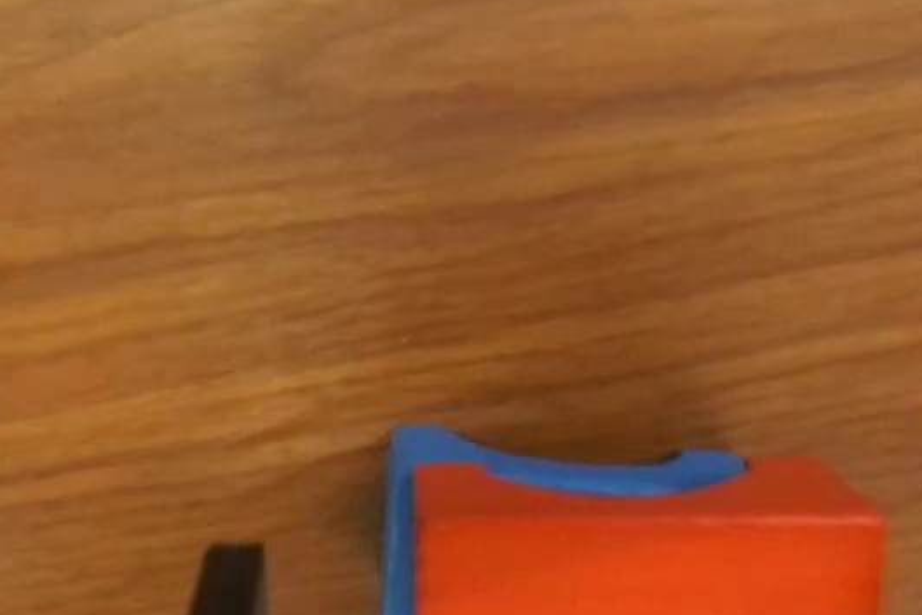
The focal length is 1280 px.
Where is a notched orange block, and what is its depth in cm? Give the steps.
Position in the image: (670, 610)
Edges: (417, 597), (878, 589)
Apparent size = √((878 - 417)² + (597 - 589)²) = 461 px
Physical size ≈ 6.2 cm
Depth = focal length × physical size / apparent size = 1280 × 6.2 / 461 = 17.2 cm
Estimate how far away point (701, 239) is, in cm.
21.5
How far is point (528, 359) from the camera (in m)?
0.22
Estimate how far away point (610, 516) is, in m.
0.17
